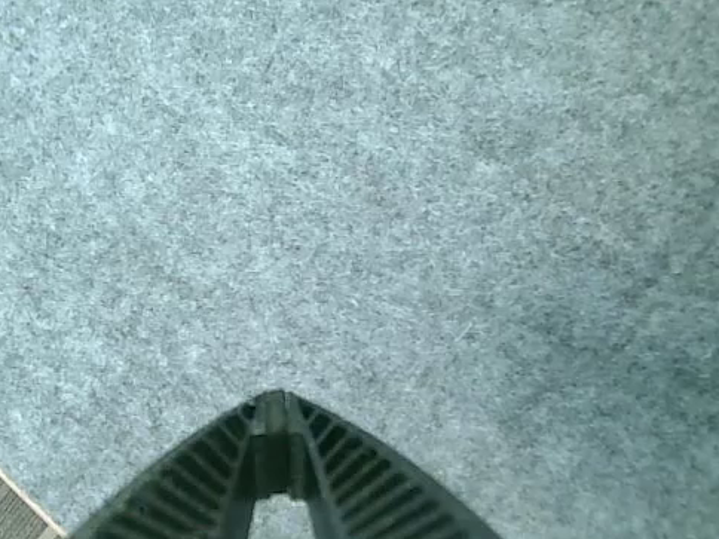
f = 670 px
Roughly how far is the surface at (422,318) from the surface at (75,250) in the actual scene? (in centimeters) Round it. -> Just about 13 centimeters.
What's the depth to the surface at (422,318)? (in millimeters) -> Roughly 220 millimeters from the viewpoint.
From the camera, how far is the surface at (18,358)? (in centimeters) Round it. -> 24 centimeters.
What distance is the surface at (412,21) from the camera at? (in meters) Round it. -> 0.22 meters, roughly.
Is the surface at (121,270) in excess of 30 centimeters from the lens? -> No
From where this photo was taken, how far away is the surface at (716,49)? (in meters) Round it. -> 0.21 meters.
